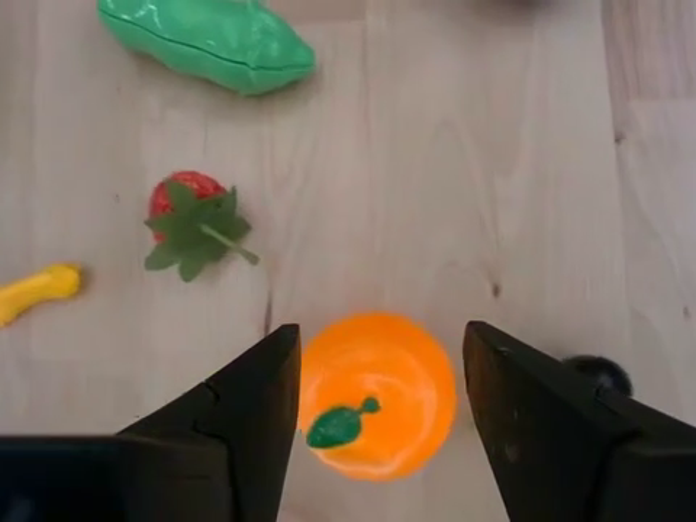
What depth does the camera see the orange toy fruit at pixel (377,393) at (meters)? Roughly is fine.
0.13 m
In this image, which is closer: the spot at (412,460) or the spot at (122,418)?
the spot at (412,460)
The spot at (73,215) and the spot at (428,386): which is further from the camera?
the spot at (73,215)
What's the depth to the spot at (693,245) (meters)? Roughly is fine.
0.18 m
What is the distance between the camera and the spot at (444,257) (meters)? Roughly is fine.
0.18 m
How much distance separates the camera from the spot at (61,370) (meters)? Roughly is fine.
0.18 m
